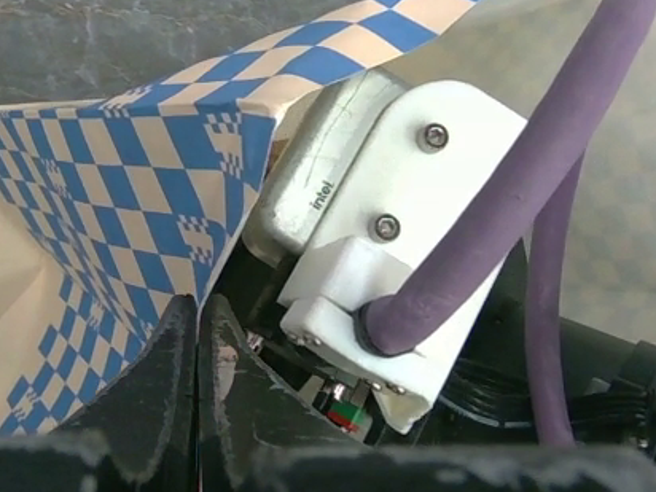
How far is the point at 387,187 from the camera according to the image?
12.9 cm

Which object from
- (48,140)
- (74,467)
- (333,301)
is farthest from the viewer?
(48,140)

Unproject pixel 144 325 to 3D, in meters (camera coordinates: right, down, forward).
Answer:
(-0.048, 0.021, 0.174)

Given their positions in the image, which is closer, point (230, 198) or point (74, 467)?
point (74, 467)

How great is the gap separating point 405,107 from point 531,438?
0.09 m

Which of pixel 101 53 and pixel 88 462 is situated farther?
pixel 101 53

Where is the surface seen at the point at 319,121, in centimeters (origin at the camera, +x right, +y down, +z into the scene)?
(-0.2, -2.3, 12.9)

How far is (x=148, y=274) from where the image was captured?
16.0cm

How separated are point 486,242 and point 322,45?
5.4cm

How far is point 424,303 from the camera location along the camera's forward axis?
10.2cm

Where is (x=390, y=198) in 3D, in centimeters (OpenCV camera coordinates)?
(1.1, -0.9, 12.9)

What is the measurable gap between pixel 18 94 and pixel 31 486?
0.38 meters

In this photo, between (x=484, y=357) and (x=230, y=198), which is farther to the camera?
(x=484, y=357)

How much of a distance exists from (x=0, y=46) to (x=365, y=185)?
0.31 m

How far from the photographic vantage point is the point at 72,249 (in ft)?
0.61

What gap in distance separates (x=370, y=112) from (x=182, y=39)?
0.33m

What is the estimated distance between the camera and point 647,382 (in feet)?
0.58

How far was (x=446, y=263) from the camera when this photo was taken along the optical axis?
0.10 meters

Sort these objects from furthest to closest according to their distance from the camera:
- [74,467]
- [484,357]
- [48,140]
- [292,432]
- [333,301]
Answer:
[484,357] > [48,140] > [333,301] > [292,432] > [74,467]

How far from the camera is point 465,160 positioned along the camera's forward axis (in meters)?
0.13

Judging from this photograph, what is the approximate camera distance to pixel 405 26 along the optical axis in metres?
0.13

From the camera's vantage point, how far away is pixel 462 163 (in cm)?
13.3

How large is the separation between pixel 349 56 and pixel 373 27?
0.01 metres
